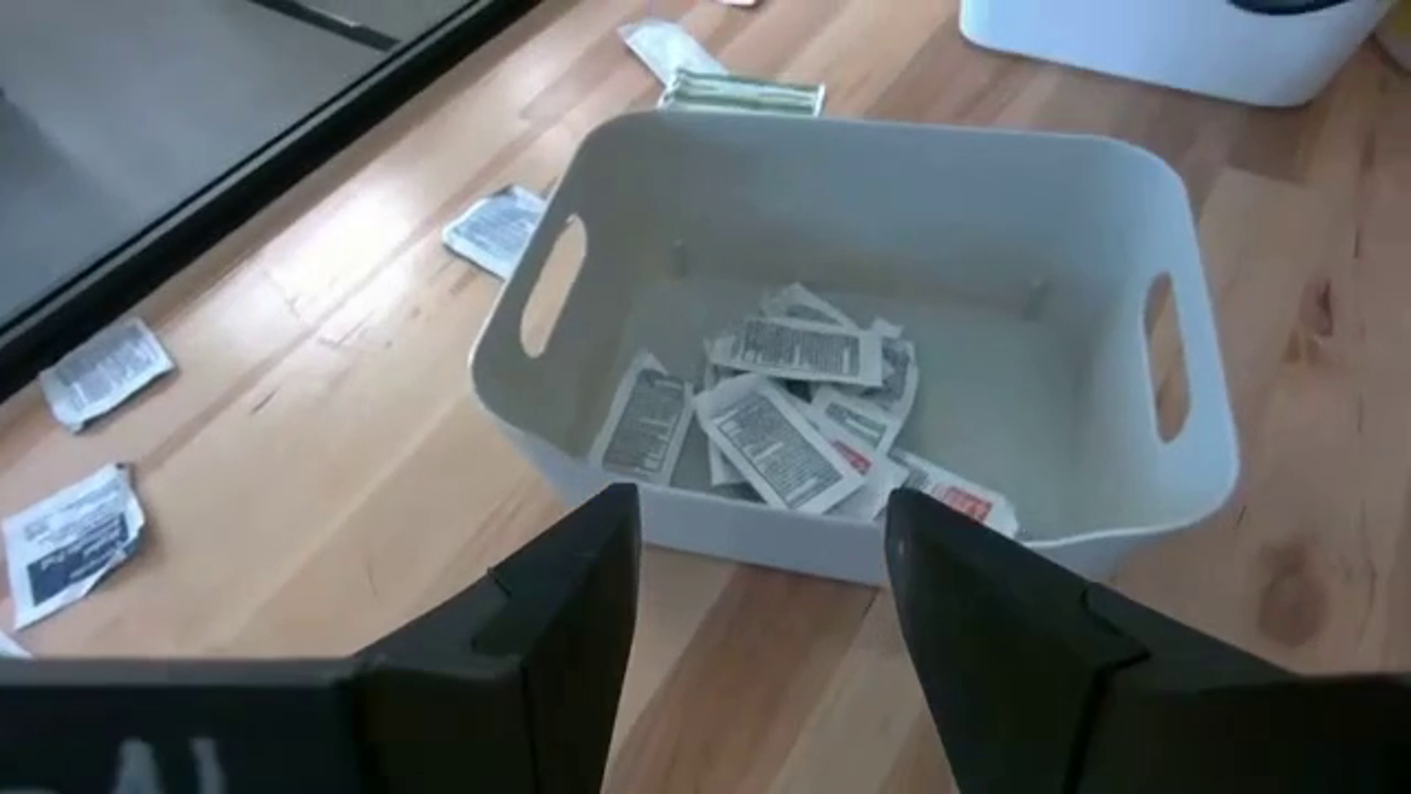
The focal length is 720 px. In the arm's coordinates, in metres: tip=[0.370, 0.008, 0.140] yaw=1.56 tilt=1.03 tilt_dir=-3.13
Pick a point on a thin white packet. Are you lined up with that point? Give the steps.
Thin white packet: pixel (640, 442)
Where the gripper would land, going straight down: (761, 748)
Error right in the picture ≈ -0.042 m
Error up in the picture ≈ 0.107 m
Picture right, in the arm's axes = (cos(yaw), sin(yaw)) = (cos(1.56), sin(1.56)) = (0.011, 1.000)
Picture up, in the arm's axes = (-sin(yaw), cos(yaw)) = (-1.000, 0.011)
Move = error right × picture right + error up × picture up = -0.042 × (0.011, 1.000) + 0.107 × (-1.000, 0.011) = (-0.107, -0.041) m
Goal = tip + move = (0.370, 0.008) + (-0.107, -0.041) = (0.263, -0.033) m
Length of the move = √((-0.107)² + (-0.041)²) = 0.115 m
Lined up (within 0.02 m)? 0.115 ≥ 0.02, so no
